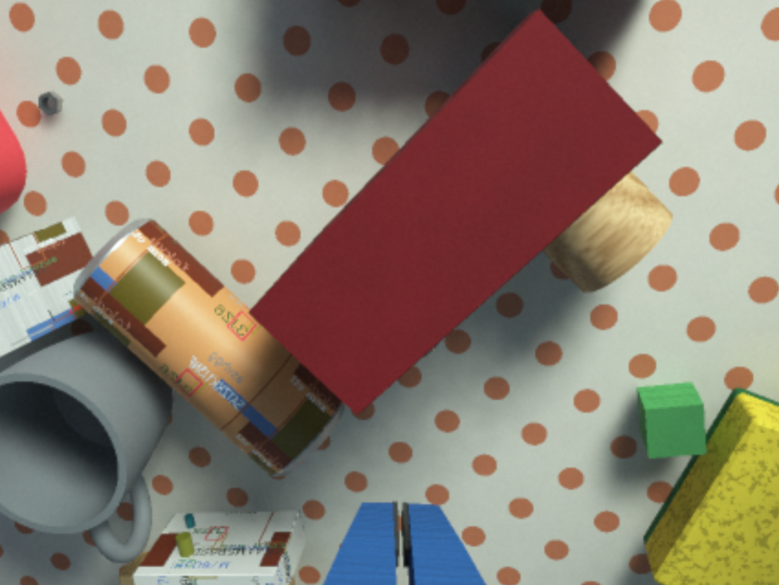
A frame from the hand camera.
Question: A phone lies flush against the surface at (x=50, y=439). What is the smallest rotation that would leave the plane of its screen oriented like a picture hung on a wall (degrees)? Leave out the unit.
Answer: 8

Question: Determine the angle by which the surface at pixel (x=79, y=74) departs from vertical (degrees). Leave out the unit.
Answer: 90

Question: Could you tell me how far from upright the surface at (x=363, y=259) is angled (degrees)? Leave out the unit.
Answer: 90

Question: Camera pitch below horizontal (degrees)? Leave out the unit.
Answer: 71

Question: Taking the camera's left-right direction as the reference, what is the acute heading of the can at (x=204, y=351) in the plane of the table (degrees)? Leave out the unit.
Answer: 44

